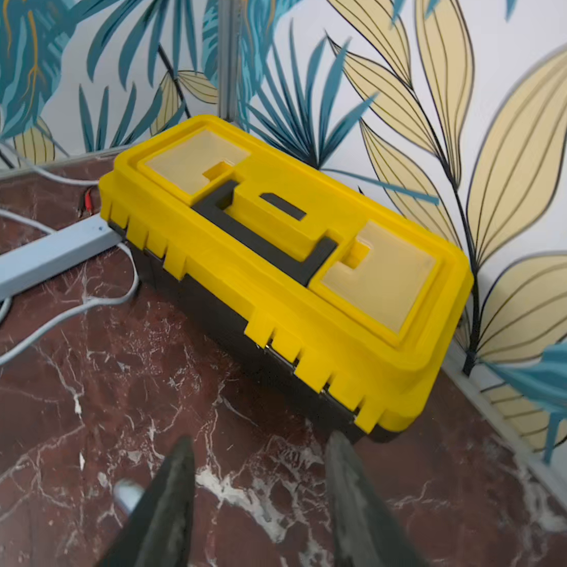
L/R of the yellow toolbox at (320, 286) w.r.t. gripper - right
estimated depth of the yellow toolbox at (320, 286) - 27.6 centimeters
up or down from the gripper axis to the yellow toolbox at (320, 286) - down
